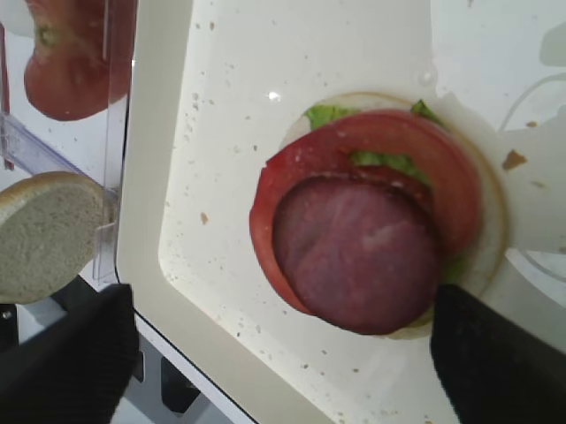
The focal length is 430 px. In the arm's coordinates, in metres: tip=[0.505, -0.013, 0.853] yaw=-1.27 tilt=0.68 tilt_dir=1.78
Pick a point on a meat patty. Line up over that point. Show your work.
Meat patty: pixel (354, 252)
Going straight down, the gripper lands at: (346, 273)
Offset right in the image: about 0.002 m
Offset up in the image: about 0.008 m
Image right, in the arm's axes = (cos(yaw), sin(yaw)) = (cos(-1.27), sin(-1.27)) = (0.296, -0.955)
Image up, in the arm's axes = (-sin(yaw), cos(yaw)) = (0.955, 0.296)
Move = offset right * image right + offset up * image up = 0.002 * (0.296, -0.955) + 0.008 * (0.955, 0.296) = (0.008, 0.000) m
Goal = tip + move = (0.505, -0.013) + (0.008, 0.000) = (0.513, -0.013) m
Length of the move = sqrt(0.008^2 + 0.000^2) = 0.008 m
Lined up before the move (within 0.02 m)? 0.008 < 0.02, so yes
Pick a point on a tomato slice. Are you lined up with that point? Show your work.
Tomato slice: pixel (424, 164)
Going straight down, the gripper lands at: (346, 273)
Offset right in the image: about 0.017 m
Offset up in the image: about 0.038 m
Image right, in the arm's axes = (cos(yaw), sin(yaw)) = (cos(-1.27), sin(-1.27)) = (0.296, -0.955)
Image up, in the arm's axes = (-sin(yaw), cos(yaw)) = (0.955, 0.296)
Move = offset right * image right + offset up * image up = 0.017 * (0.296, -0.955) + 0.038 * (0.955, 0.296) = (0.041, -0.005) m
Goal = tip + move = (0.505, -0.013) + (0.041, -0.005) = (0.546, -0.018) m
Length of the move = sqrt(0.041^2 + (-0.005)^2) = 0.041 m
Lined up (within 0.02 m)? 0.041 >= 0.02, so no
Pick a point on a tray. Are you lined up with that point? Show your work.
Tray: pixel (211, 133)
Going straight down, the gripper lands at: (346, 273)
Offset right in the image: about -0.099 m
Offset up in the image: about 0.031 m
Image right, in the arm's axes = (cos(yaw), sin(yaw)) = (cos(-1.27), sin(-1.27)) = (0.296, -0.955)
Image up, in the arm's axes = (-sin(yaw), cos(yaw)) = (0.955, 0.296)
Move = offset right * image right + offset up * image up = -0.099 * (0.296, -0.955) + 0.031 * (0.955, 0.296) = (0.000, 0.104) m
Goal = tip + move = (0.505, -0.013) + (0.000, 0.104) = (0.505, 0.091) m
Length of the move = sqrt(0.000^2 + 0.104^2) = 0.104 m
Lined up (within 0.02 m)? 0.104 >= 0.02, so no
